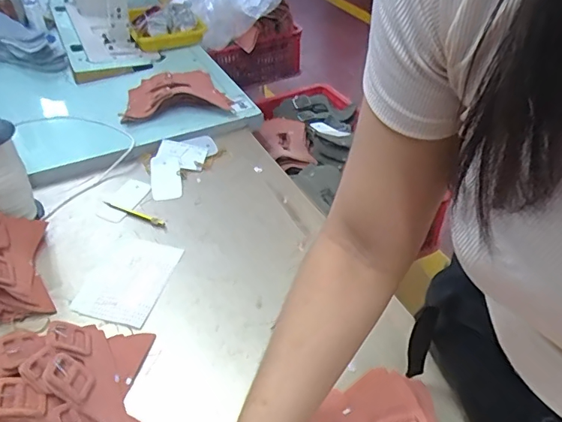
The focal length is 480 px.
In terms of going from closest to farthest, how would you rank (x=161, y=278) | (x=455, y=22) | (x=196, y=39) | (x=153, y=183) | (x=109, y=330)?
(x=455, y=22), (x=109, y=330), (x=161, y=278), (x=153, y=183), (x=196, y=39)

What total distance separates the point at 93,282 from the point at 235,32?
3.971ft

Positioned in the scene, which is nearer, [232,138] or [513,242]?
[513,242]

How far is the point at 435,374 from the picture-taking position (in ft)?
1.88

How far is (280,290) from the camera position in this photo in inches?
25.87

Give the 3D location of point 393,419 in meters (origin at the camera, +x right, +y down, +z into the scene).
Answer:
(0.102, 0.191, 0.448)

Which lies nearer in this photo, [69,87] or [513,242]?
[513,242]

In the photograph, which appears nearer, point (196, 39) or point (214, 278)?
point (214, 278)

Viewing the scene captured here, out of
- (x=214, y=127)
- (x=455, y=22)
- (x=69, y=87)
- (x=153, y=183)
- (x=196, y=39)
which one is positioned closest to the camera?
(x=455, y=22)

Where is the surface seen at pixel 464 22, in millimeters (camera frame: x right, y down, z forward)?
(85, -89, 232)

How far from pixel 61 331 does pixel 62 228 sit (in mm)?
236

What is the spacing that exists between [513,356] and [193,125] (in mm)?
705

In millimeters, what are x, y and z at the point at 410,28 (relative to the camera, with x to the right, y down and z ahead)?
(68, -96, 258)

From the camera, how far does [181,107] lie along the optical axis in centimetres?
96.4

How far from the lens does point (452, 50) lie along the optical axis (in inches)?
9.66

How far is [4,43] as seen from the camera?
1092 mm

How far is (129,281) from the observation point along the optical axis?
690mm

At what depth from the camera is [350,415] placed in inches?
18.53

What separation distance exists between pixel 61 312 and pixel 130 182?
0.933ft

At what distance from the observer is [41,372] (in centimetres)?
49.9

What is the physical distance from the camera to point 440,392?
1.848 feet

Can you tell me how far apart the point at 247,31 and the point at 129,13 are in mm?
549

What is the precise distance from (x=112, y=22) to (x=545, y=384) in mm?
1191
